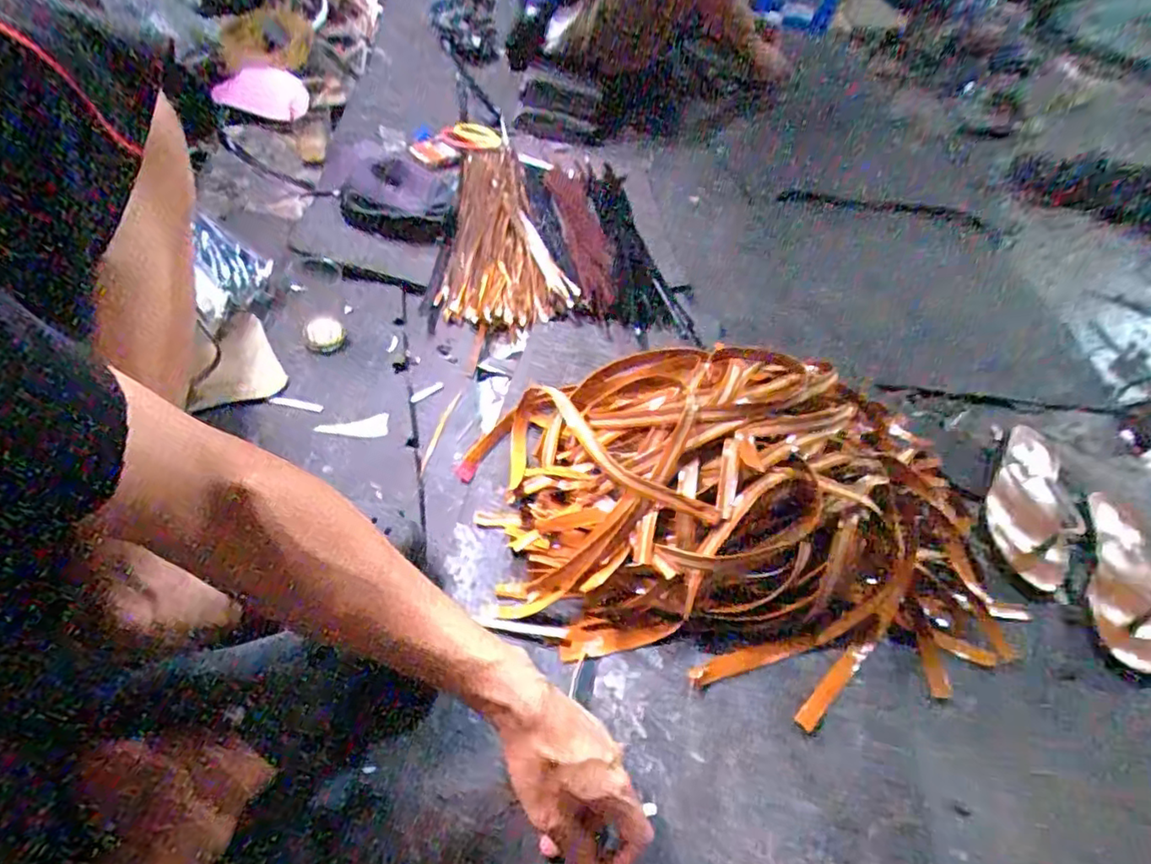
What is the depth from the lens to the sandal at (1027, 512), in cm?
72.5
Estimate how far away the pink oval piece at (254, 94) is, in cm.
113.6
